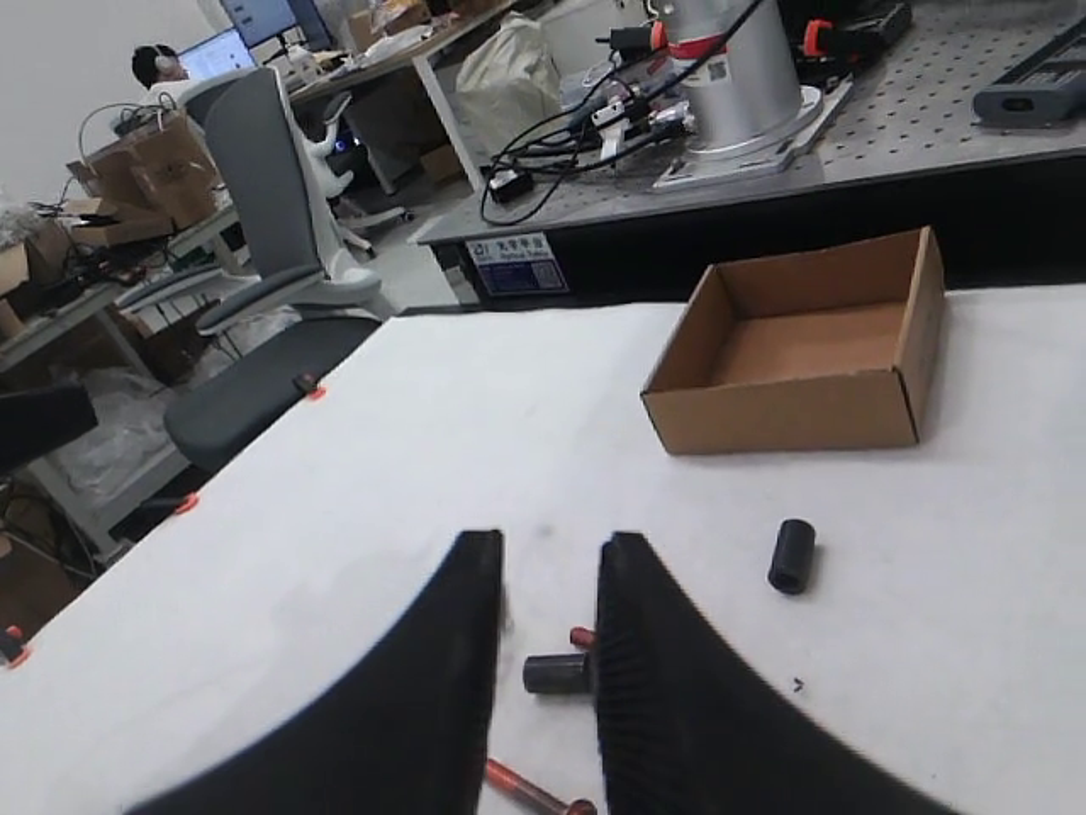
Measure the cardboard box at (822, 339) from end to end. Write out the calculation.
Actual size ≈ 16.0 cm
Endpoints: (667, 345), (937, 336)
Size in the image = √((937 − 667)² + (345 − 336)²) = 270 px
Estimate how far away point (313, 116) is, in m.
4.36
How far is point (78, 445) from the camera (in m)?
2.41
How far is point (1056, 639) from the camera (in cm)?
32.9
